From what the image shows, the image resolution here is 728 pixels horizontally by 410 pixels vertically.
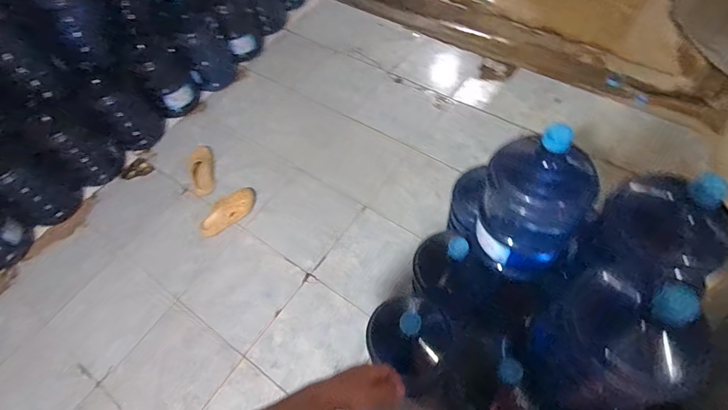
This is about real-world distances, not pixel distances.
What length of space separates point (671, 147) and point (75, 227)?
107.60 inches

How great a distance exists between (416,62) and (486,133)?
28.40 inches

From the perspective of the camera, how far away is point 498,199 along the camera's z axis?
1.07 meters

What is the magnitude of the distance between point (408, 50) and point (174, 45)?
4.156 ft

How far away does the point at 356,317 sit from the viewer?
5.051 ft

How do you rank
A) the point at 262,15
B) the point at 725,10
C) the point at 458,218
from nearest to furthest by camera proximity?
the point at 458,218, the point at 725,10, the point at 262,15

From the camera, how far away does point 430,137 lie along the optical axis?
207.2cm

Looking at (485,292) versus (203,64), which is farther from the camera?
(203,64)

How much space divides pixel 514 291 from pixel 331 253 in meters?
0.75

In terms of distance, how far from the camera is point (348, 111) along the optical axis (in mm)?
2169

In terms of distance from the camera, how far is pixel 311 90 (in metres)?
2.16

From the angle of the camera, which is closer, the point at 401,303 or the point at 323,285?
the point at 401,303

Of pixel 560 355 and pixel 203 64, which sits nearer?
pixel 560 355

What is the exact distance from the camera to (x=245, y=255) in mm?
1681

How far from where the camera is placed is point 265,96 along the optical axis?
2.10 meters

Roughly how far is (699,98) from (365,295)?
191.7cm

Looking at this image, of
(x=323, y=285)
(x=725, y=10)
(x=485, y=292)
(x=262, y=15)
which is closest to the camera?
(x=485, y=292)

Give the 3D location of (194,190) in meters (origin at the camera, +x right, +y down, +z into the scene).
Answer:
(-0.796, -0.068, 1.888)

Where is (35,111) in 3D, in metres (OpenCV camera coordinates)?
(-1.318, -0.375, 1.619)

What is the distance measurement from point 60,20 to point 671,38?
282.0 centimetres

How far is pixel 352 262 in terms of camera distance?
164.7cm

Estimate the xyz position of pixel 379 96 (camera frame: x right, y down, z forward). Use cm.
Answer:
(8.6, -58.7, 217.2)

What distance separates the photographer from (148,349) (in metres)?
1.52
